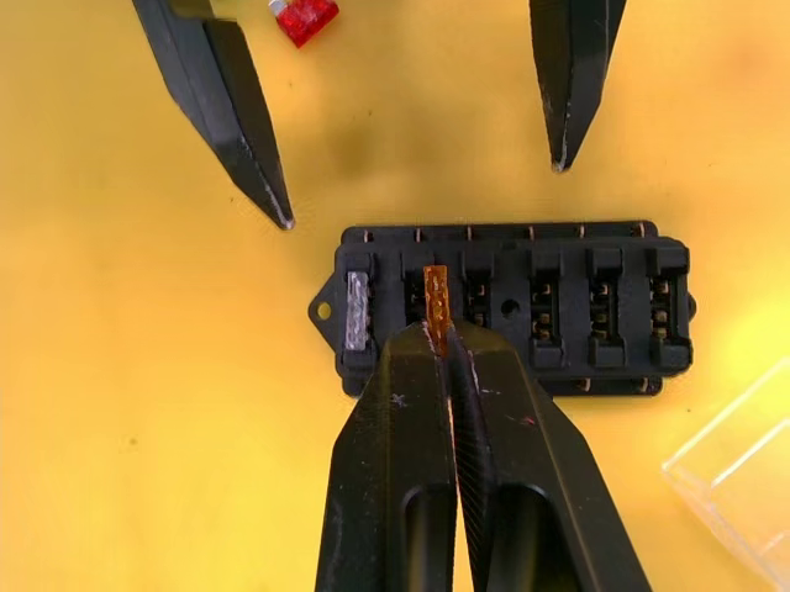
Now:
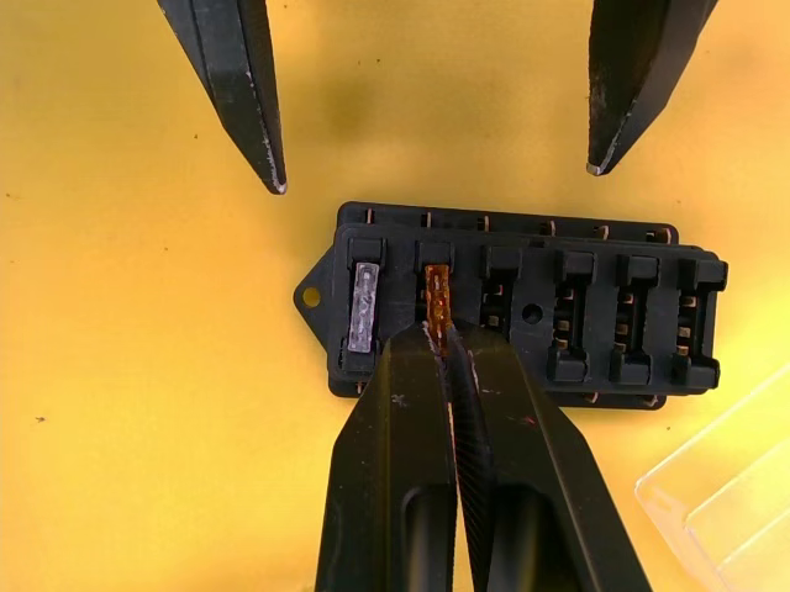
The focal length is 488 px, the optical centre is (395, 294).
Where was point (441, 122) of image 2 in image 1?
[430, 153]
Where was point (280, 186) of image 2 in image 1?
[288, 223]
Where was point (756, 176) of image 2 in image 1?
[741, 159]
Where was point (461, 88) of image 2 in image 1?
[444, 122]
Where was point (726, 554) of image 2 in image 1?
[769, 539]
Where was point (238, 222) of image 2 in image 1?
[268, 259]
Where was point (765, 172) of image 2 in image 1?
[751, 153]
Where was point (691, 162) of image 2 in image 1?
[671, 154]
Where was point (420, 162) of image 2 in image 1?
[415, 189]
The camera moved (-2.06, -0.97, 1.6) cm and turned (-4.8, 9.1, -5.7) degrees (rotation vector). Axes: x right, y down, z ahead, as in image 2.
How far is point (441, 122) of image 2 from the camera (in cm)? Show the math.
Same point in image 1: (430, 153)
Lens distortion: small
With the camera's turn undone = (430, 153) rotated by (4.8, -9.1, 5.7) degrees = (369, 108)
Shift in x = 369 − 441 = -72 px
Pixels from centre = 369 − 395 = -26 px
Depth = (focal length × move right − pixels from centre × move ahead) ÷ shift = (488 × (-2.06) − (-26) × 1.6) ÷ (-72) = (-1005.28 − (-41.6)) ÷ (-72) = -963.68 ÷ (-72) = 13.4 cm
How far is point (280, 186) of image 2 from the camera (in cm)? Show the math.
Same point in image 1: (288, 223)
Lens distortion: small
With the camera's turn undone = (288, 223) rotated by (4.8, -9.1, 5.7) degrees = (211, 161)
Shift in x = 211 − 280 = -69 px
Pixels from centre = 211 − 395 = -184 px
Depth = (focal length × move right − pixels from centre × move ahead) ÷ shift = (488 × (-2.06) − (-184) × 1.6) ÷ (-69) = (-1005.28 − (-294.4)) ÷ (-69) = -710.88 ÷ (-69) = 10.3 cm
